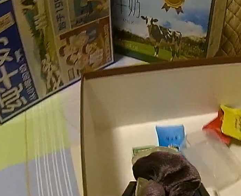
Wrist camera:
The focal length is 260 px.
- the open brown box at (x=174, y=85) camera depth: 38 centimetres
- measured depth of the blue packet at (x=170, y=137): 40 centimetres
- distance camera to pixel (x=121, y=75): 36 centimetres
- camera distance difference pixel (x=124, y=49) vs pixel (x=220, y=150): 21 centimetres
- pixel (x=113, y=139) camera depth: 41 centimetres
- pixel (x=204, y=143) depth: 39 centimetres
